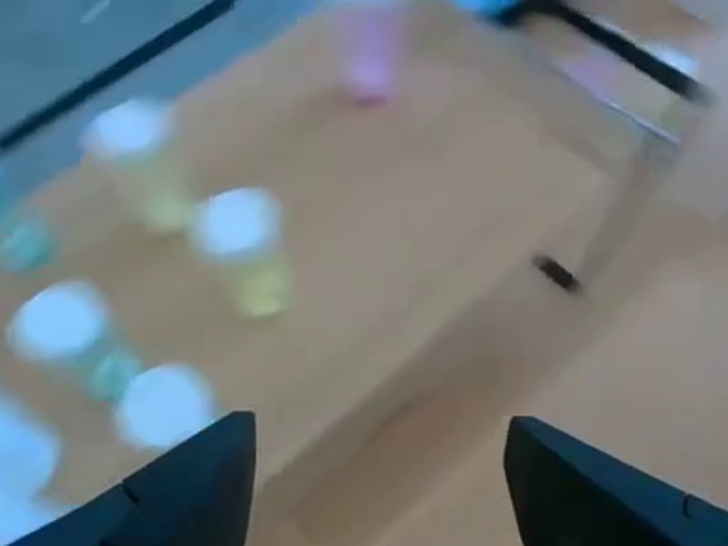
Which way, right or left, should the yellow bottle seen at (238,223) be shifted to be centred horizontally in the image?
right
Keeping the pink bottle seen at (379,34) where it is, which way must the yellow bottle seen at (238,223) be moved to reach it, right or left?
right
Does the pink bottle seen at (379,34) need to move down or up in the image so that it reaches the yellow bottle seen at (238,223)?
down
i'm wondering: would 6cm forward take the fingertips past the yellow bottle seen at (238,223)?
no
